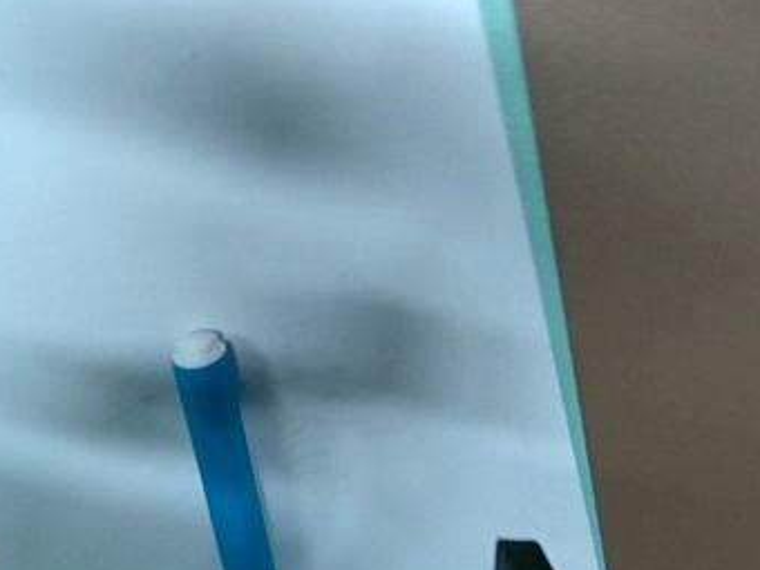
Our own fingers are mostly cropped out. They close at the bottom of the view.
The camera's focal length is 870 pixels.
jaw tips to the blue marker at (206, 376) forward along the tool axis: 7.8 cm
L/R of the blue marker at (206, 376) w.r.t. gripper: left
